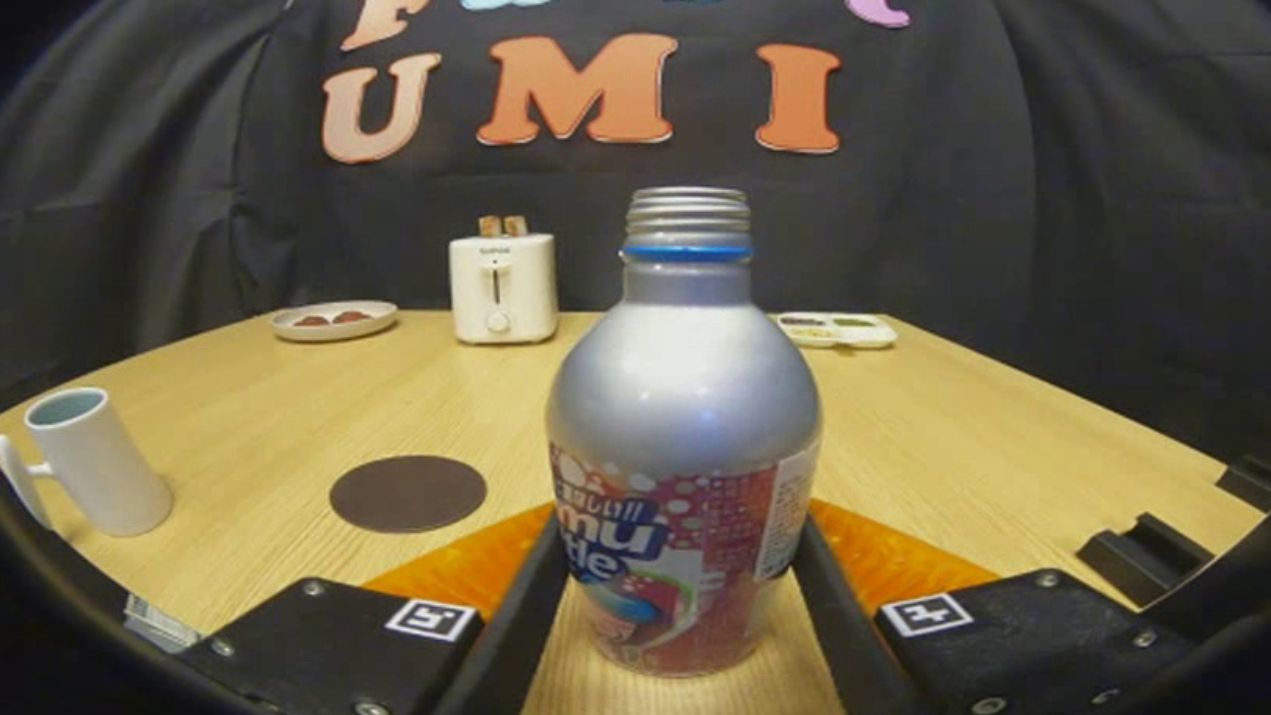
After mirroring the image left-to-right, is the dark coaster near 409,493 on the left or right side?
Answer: Right.
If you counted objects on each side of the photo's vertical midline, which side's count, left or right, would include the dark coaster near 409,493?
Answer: Left.
